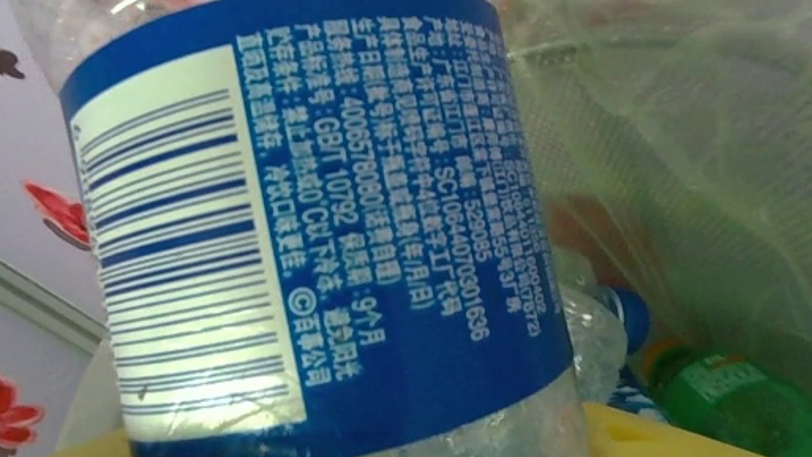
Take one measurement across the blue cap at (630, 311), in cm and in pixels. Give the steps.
Physical span ~ 3.0 cm
Endpoints: (623, 290), (642, 345)
Span in pixels = sqrt((642 - 623)**2 + (345 - 290)**2) = 58 px
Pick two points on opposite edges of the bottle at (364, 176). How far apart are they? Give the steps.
Physical span ~ 5.4 cm
Endpoints: (89, 224), (525, 149)
Span in pixels = sqrt((525 - 89)**2 + (224 - 149)**2) = 442 px
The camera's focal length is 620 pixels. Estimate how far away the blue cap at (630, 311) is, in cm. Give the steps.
Depth = focal length * physical span / span in pixels = 620 * 3.0 / 58 = 32.1 cm
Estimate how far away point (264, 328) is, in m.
0.060
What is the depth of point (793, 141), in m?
0.169
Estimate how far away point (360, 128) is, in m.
0.064
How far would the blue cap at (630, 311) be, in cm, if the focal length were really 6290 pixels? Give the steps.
Depth = focal length * physical span / span in pixels = 6290 * 3.0 / 58 = 325.3 cm
